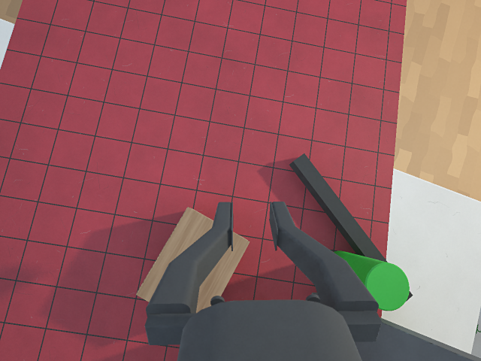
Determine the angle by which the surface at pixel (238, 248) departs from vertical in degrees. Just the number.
90

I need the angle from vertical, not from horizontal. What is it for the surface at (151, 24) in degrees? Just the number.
90

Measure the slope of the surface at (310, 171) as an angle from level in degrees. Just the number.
0

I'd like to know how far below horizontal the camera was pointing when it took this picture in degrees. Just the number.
81

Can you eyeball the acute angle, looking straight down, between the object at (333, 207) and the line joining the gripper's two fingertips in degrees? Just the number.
54

